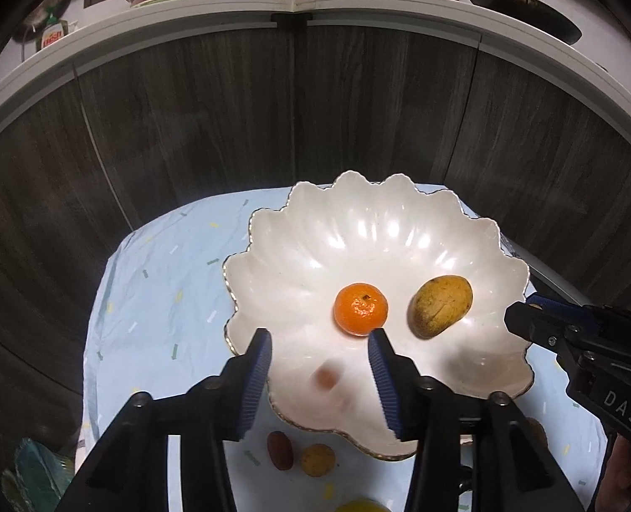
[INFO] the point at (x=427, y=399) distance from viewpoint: 2.6 inches
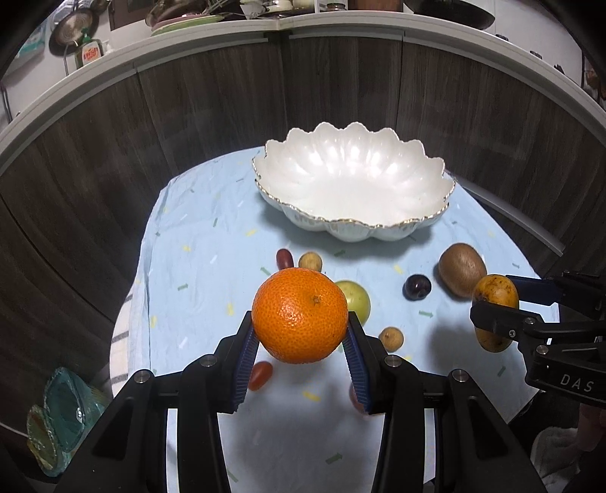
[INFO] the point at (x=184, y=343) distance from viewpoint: 8.1 inches
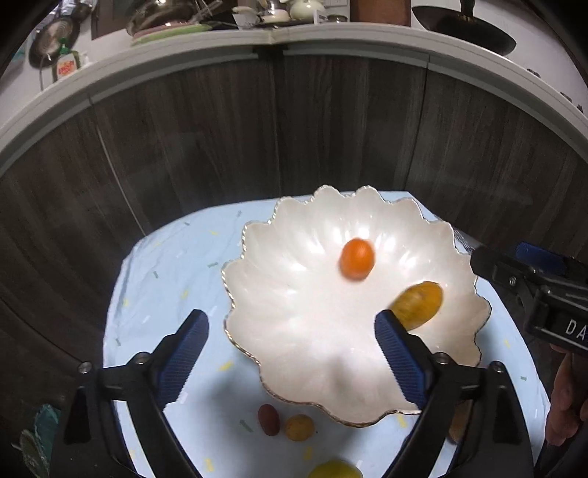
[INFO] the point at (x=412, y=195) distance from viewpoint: 17.1 inches
